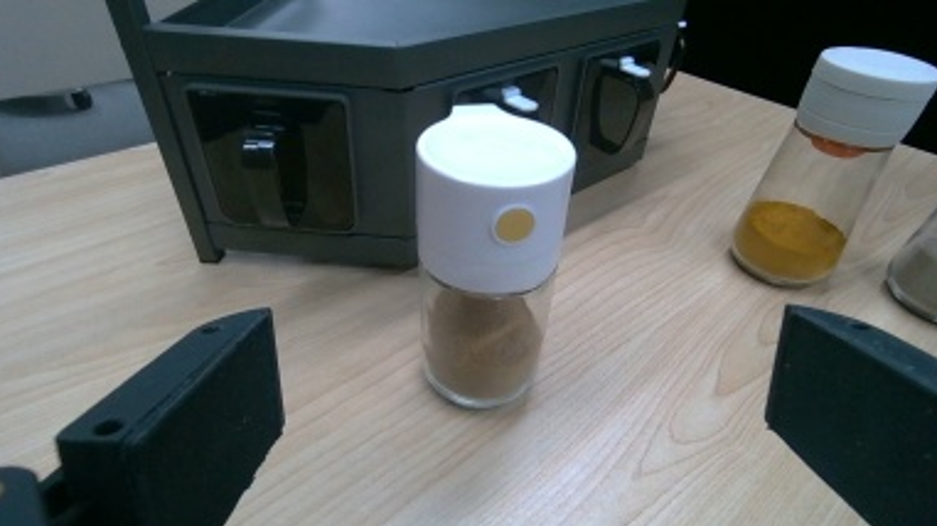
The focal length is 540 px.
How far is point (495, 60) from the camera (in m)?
0.34
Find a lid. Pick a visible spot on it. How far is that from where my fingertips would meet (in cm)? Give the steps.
Where the fingertips would meet: pixel (513, 331), depth ~ 11.4 cm
Lid: pixel (871, 87), depth ~ 30.7 cm
Ahead = object depth - fingertip depth = 30.7 - 11.4 = 19.3 cm
Right of the fingertips ~ 22.4 cm
Down from the fingertips ~ -12.9 cm
Distance = sqrt(ahead**2 + right**2 + down**2) = sqrt(19.3**2 + 22.4**2 + (-12.9)**2) = 32.3 cm
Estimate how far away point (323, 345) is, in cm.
34.0
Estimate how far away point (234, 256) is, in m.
0.41
